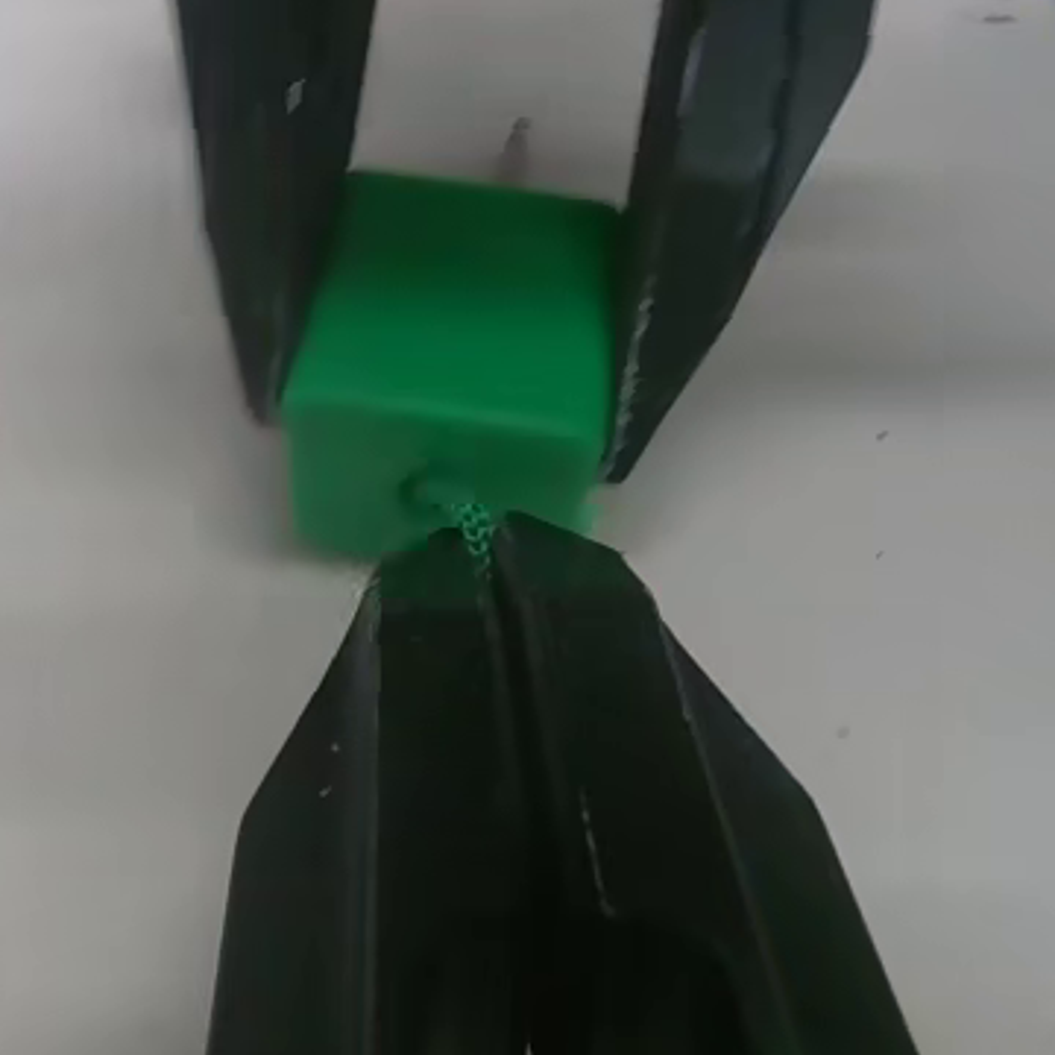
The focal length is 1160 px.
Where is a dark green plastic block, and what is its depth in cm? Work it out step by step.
Location: (455, 367)
Edge pixels: (298, 358), (610, 389)
Apparent size = √((610 − 298)² + (389 − 358)²) = 314 px
Real size ≈ 2.7 cm
Depth = focal length × real size ÷ apparent size = 1160 × 2.7 ÷ 314 = 10.0 cm
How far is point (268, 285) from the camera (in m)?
0.099
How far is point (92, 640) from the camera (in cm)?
11.8
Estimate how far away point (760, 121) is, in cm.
9.2
